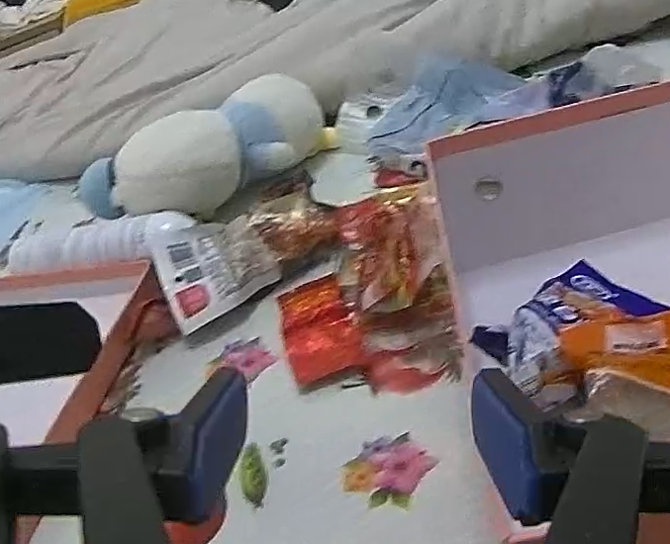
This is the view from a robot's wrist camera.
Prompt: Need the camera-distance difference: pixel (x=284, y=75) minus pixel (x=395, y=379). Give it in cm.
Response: 32.4

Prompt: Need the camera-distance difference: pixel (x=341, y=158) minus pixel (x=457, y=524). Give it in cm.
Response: 39.2

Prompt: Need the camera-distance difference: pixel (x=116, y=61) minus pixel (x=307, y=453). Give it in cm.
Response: 68.1

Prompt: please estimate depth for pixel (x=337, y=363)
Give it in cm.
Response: 52.3

